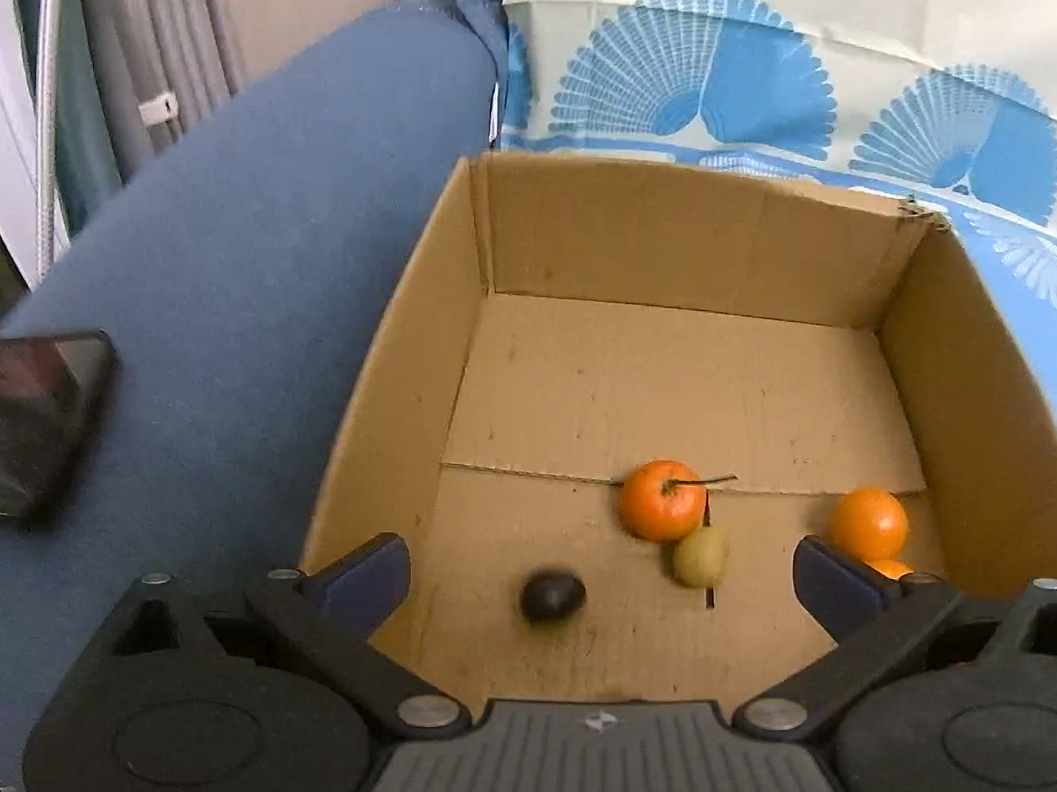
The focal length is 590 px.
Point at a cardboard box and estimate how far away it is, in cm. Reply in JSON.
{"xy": [584, 320], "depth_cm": 36.4}
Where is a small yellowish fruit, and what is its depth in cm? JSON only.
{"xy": [699, 560], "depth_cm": 25.7}
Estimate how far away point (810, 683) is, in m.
0.065
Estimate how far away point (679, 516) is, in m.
0.262
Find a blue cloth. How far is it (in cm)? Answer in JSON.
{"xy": [240, 273], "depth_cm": 21.9}
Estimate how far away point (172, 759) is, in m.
0.041
